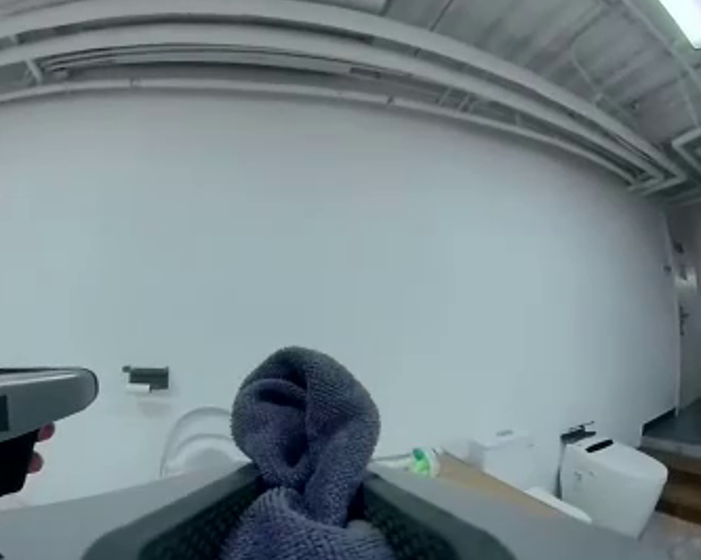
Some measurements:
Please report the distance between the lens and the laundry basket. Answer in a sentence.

I can't answer that: there isn't a laundry basket in the photo.

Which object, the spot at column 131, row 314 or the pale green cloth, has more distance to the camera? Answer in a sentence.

The camera can't see the pale green cloth from here.

